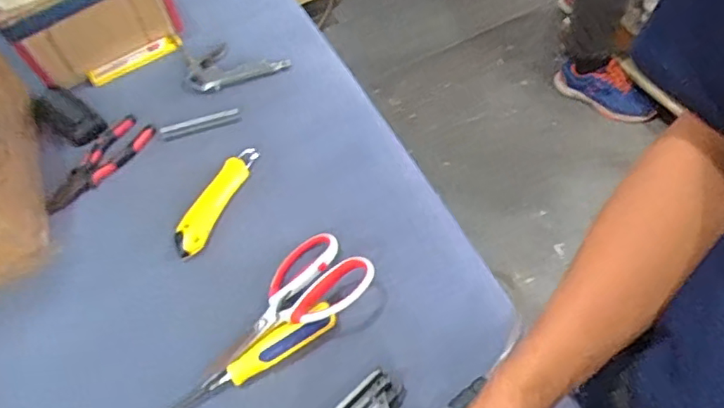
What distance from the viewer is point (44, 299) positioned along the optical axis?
0.60m

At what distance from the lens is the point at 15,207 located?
60.2 centimetres

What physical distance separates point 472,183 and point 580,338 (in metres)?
1.20

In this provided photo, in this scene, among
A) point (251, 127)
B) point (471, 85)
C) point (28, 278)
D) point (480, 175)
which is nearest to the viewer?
point (28, 278)

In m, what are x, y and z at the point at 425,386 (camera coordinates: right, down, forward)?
(0.060, 0.171, 0.527)

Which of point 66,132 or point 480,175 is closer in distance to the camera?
point 66,132

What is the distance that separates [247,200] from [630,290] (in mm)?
433

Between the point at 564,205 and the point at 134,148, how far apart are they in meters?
1.13

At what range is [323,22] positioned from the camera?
6.332ft

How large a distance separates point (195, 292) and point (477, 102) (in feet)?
4.17

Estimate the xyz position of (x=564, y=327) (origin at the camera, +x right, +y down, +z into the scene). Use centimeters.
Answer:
(12.9, 7.9, 35.7)

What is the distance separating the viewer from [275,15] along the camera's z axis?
2.687 ft

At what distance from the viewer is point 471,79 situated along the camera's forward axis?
175.6cm

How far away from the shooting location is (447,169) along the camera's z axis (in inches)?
61.32

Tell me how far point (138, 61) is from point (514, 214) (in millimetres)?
1016

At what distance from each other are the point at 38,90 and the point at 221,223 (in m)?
0.34

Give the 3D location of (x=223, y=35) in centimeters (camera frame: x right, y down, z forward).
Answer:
(-19.6, -23.8, 79.4)

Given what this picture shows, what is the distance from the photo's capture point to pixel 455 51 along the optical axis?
186.8 cm

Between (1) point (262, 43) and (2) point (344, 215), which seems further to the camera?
(1) point (262, 43)

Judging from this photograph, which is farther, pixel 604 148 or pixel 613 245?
pixel 604 148

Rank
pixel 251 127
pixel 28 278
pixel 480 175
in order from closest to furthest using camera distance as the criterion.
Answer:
pixel 28 278, pixel 251 127, pixel 480 175

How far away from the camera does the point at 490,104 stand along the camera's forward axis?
1682 millimetres

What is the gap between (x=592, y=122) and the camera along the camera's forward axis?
1.61m
